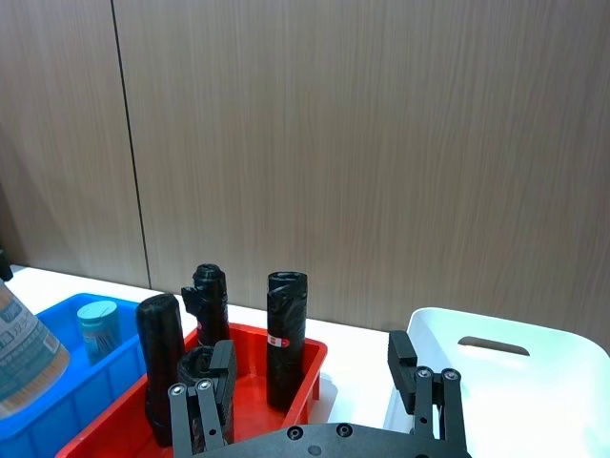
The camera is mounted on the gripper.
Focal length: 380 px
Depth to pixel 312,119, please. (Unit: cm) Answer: I'd say 55.0 centimeters.
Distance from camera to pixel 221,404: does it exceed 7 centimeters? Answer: Yep
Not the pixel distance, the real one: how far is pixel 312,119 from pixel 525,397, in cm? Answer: Straight line: 45.2 centimeters.
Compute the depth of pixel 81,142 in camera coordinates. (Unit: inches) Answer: Roughly 27.1 inches.
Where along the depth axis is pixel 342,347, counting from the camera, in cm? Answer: Estimated at 57.6 centimeters.
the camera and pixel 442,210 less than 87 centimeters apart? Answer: Yep
